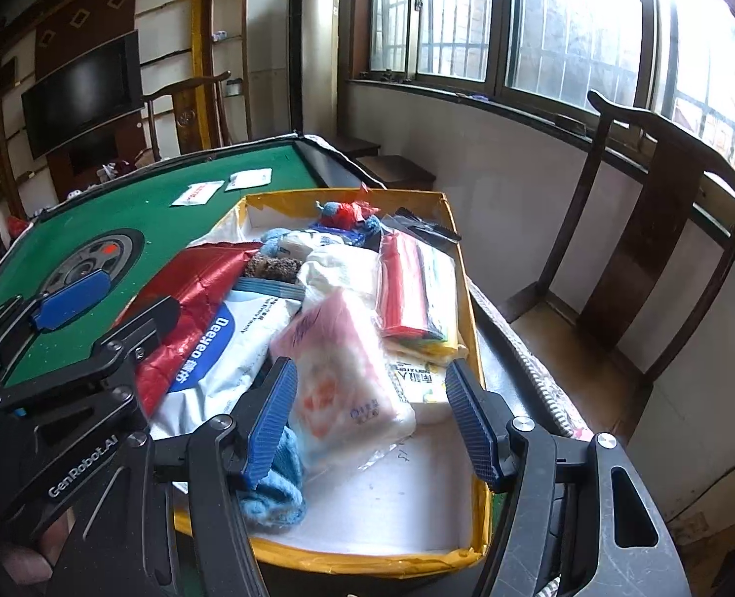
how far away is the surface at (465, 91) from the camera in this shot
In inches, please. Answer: about 40.3 in
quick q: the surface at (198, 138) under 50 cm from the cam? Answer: no
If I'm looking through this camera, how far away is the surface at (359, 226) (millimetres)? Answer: about 285 mm
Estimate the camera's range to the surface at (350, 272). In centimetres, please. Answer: about 18.9 cm
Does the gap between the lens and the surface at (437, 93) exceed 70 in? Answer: no
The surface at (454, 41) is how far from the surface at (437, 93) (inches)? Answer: about 18.5 in
